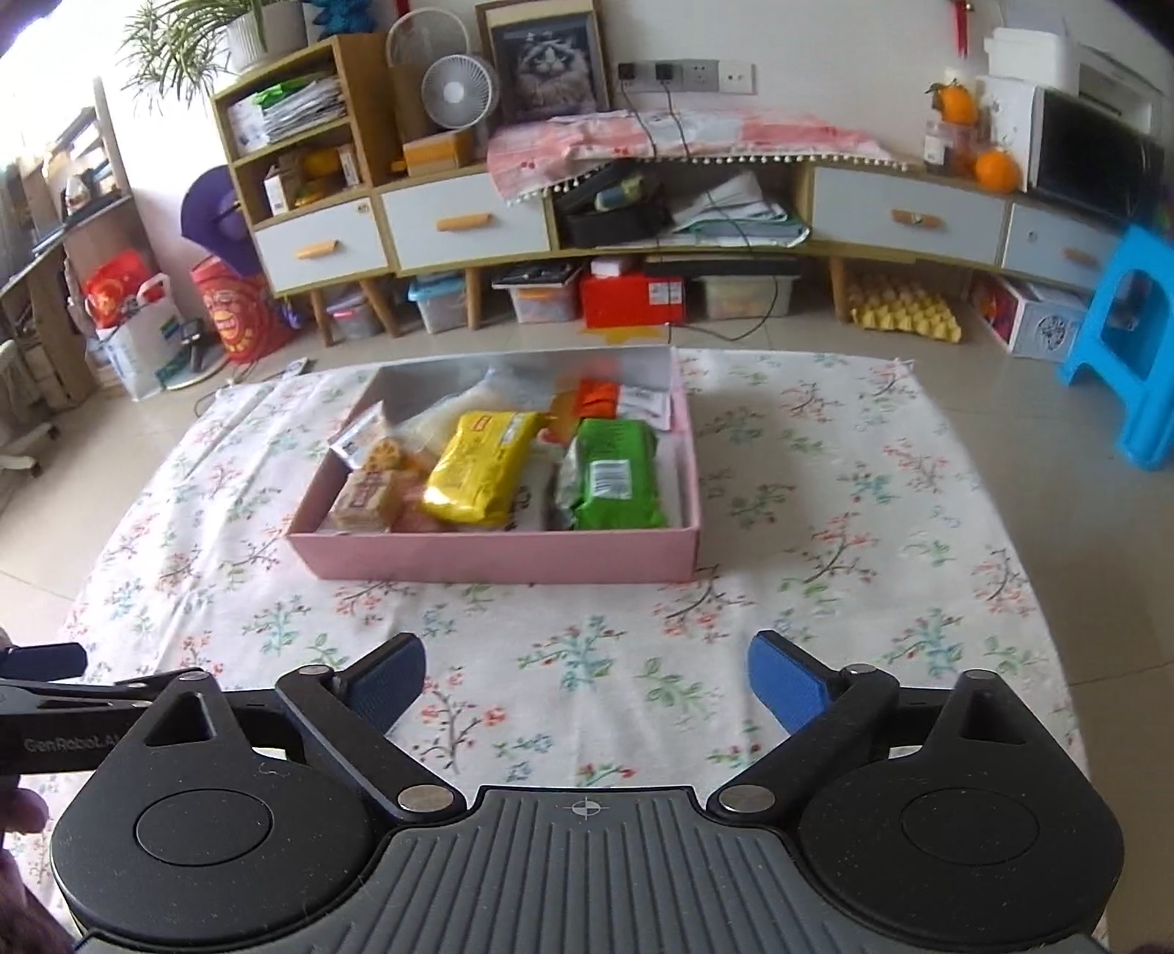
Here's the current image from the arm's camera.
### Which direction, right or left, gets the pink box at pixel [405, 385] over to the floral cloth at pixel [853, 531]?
right

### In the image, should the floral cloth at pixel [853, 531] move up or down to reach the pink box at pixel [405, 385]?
up

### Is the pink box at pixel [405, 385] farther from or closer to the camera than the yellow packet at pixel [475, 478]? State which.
farther

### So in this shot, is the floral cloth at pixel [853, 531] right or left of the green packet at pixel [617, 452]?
right

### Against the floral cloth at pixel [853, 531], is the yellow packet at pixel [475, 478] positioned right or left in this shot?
left

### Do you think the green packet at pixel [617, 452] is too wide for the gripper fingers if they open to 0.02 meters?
yes

